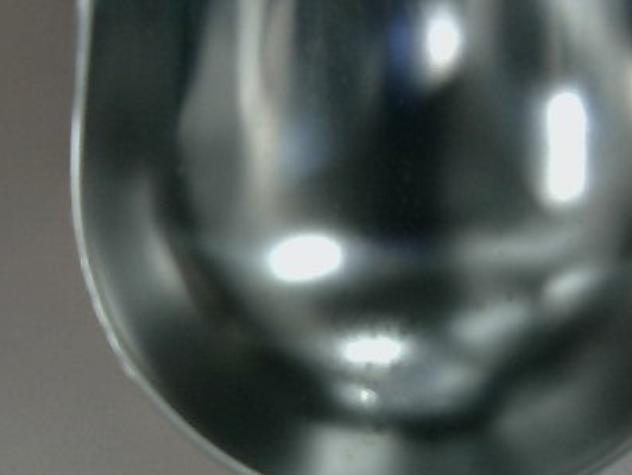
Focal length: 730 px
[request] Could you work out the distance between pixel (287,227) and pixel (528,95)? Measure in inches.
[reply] 2.1 inches
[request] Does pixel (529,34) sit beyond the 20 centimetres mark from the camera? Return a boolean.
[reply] false
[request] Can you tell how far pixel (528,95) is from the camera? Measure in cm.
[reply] 14.1 centimetres
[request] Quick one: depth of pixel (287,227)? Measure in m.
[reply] 0.141 metres
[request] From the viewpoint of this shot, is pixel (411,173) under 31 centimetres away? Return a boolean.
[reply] true
